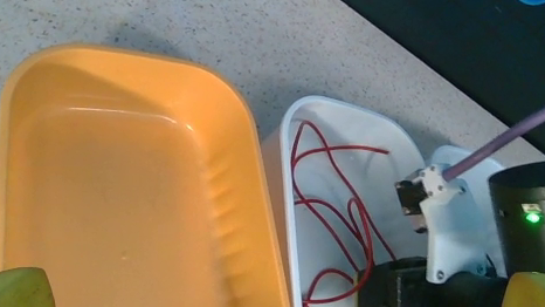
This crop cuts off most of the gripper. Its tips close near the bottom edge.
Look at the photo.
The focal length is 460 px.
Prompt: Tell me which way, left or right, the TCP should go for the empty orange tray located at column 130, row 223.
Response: left

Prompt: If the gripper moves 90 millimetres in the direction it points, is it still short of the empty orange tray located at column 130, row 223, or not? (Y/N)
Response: Y

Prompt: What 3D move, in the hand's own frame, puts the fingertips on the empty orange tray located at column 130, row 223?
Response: left by 102 millimetres, then down by 129 millimetres, then forward by 182 millimetres

